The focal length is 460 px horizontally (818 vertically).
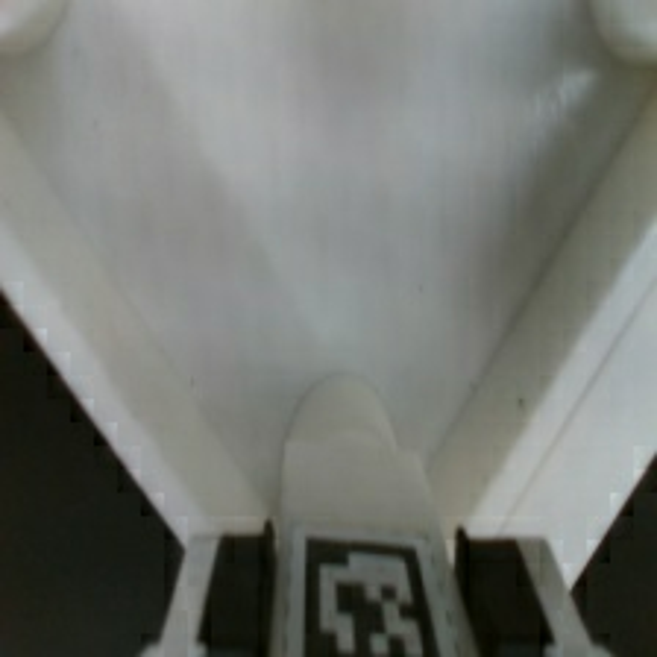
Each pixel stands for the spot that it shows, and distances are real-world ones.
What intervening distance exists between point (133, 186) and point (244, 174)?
2.9 centimetres

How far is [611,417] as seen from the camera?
4.39 inches

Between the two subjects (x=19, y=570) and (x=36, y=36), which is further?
(x=19, y=570)

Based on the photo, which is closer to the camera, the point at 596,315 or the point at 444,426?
the point at 596,315

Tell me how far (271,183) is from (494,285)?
0.214 ft

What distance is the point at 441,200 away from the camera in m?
0.13

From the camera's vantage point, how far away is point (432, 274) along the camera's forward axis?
0.13 metres

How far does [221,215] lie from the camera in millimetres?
125

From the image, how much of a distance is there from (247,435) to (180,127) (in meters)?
0.05

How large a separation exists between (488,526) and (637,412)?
3.9cm

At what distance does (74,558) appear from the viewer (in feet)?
0.44

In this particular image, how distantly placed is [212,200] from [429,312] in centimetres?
6.3

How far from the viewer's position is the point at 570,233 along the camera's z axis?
5.17 inches

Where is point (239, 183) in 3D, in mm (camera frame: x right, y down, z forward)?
(-25, -21, 124)

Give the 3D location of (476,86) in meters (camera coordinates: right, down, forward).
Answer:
(0.039, -0.036, 0.126)

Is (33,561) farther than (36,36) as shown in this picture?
Yes

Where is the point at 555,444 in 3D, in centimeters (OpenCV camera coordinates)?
(5.3, 1.6, 11.2)

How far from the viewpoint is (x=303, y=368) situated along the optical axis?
0.13 m

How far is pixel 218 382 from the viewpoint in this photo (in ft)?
0.43

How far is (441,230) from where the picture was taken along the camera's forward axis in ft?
0.43

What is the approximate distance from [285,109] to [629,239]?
0.09 meters
